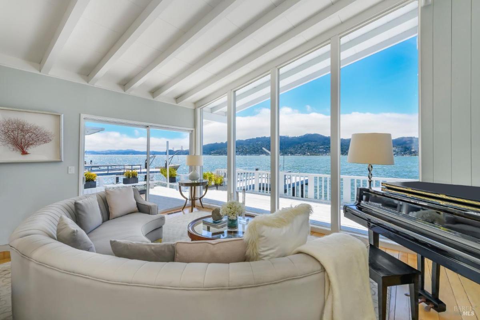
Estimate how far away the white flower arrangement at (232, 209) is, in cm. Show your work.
Edges: (220, 209), (245, 209)
True size ≈ 28.3 cm
Size in the image = 245 − 220 = 25 px
Focal length ≈ 210 px
Depth = focal length × true size / size in the image = 210 × 28.3 / 25 = 237.7 cm
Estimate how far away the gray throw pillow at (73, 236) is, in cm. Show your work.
Edges: (56, 233), (95, 250)
True size ≈ 28.6 cm
Size in the image = √((95 − 56)² + (250 − 233)²) = 43 px
Depth = focal length × true size / size in the image = 210 × 28.6 / 43 = 139.7 cm
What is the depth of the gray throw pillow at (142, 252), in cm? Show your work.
Edges: (111, 249), (175, 253)
True size ≈ 33.8 cm
Size in the image = √((175 − 111)² + (253 − 249)²) = 64 px
Depth = focal length × true size / size in the image = 210 × 33.8 / 64 = 110.9 cm
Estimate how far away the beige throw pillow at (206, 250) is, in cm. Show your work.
Edges: (175, 254), (245, 249)
True size ≈ 37.0 cm
Size in the image = √((245 − 175)² + (254 − 249)²) = 70 px
Depth = focal length × true size / size in the image = 210 × 37.0 / 70 = 111.0 cm
